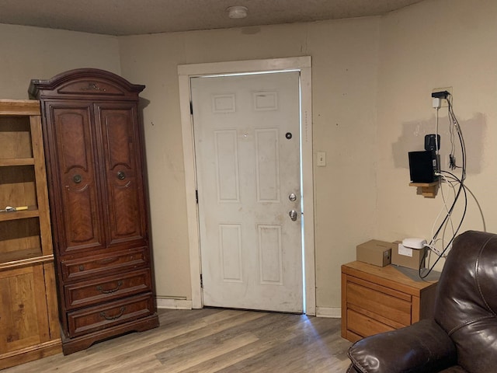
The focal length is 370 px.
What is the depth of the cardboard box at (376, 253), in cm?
268.9
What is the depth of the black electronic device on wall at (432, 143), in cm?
248.6
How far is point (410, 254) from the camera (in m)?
2.586
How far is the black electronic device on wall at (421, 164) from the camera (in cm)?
244.7
